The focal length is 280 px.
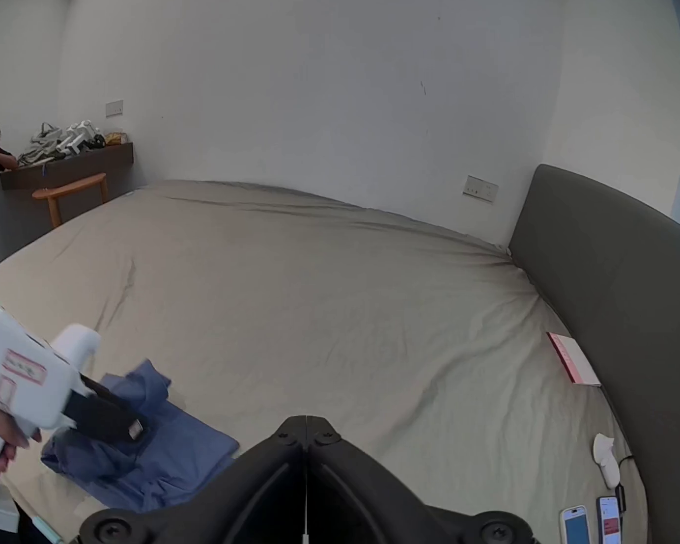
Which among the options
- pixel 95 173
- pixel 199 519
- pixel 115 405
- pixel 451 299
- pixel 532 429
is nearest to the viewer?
pixel 199 519

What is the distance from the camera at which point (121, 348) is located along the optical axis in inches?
15.31

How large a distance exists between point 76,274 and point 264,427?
0.677 metres

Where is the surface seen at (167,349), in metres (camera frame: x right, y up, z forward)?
(-0.309, -0.136, 0.422)

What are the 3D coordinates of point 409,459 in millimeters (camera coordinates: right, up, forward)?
(110, -272, 343)

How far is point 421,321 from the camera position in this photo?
2.138 ft

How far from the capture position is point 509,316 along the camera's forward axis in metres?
0.760

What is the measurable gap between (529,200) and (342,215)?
0.954 meters

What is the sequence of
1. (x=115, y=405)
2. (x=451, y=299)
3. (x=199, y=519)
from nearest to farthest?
(x=199, y=519), (x=115, y=405), (x=451, y=299)

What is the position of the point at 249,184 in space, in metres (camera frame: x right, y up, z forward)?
(-0.472, 0.478, 1.403)

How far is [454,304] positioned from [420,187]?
30.36 inches

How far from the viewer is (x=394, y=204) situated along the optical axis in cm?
138.5

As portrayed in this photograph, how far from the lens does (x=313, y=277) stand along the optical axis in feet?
2.390

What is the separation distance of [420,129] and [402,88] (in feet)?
0.697

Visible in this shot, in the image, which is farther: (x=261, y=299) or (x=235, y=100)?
(x=235, y=100)

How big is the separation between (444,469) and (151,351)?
53.4 centimetres

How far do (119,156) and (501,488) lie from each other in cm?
214.3

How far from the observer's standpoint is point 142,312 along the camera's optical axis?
48.2 cm

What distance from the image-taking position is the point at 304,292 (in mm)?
661

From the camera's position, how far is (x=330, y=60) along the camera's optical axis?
3.559 feet

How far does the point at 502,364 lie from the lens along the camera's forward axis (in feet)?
1.850

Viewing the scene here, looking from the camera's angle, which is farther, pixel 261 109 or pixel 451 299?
pixel 261 109

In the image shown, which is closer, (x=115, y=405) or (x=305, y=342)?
(x=115, y=405)
